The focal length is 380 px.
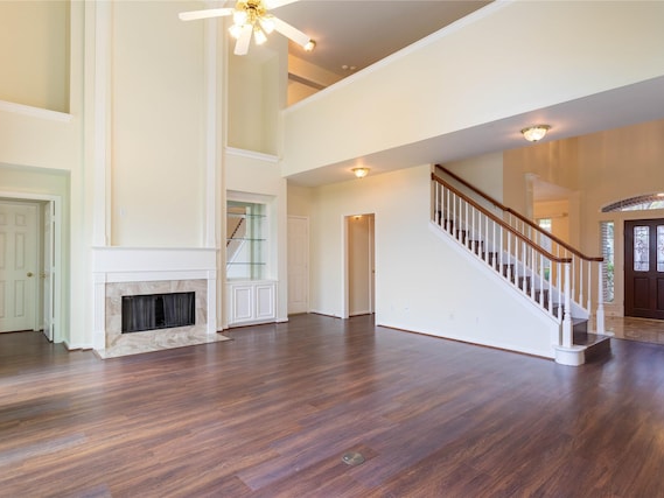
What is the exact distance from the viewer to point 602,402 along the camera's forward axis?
3481 mm

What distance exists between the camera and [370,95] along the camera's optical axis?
5.43 m

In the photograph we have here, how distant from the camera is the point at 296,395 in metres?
3.50

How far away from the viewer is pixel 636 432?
294 centimetres

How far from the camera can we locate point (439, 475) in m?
2.32

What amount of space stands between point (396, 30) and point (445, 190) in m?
3.25

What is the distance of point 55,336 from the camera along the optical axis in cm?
543

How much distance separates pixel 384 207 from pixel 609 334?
4.06m

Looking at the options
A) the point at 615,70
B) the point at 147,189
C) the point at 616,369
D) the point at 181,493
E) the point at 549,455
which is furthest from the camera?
the point at 147,189

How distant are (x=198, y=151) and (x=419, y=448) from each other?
5300mm

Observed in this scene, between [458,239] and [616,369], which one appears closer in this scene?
[616,369]

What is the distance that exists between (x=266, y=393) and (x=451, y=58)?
13.8 feet

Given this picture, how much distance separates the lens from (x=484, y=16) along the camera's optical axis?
4.22m

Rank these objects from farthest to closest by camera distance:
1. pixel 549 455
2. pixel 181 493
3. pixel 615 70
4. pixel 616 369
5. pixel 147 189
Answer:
1. pixel 147 189
2. pixel 616 369
3. pixel 615 70
4. pixel 549 455
5. pixel 181 493

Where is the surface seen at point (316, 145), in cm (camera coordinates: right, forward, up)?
(-26, 639, 174)

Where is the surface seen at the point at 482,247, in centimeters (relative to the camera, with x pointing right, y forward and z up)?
(239, 620, 2)

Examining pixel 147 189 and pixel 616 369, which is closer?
pixel 616 369

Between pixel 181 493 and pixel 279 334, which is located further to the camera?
pixel 279 334

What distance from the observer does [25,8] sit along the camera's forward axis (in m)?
5.03

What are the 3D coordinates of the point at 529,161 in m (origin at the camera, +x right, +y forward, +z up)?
(3.62, 7.19, 1.61)

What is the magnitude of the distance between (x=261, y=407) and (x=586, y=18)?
4544 mm

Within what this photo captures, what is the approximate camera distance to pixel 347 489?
216 cm

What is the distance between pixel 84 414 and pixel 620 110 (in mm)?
5678
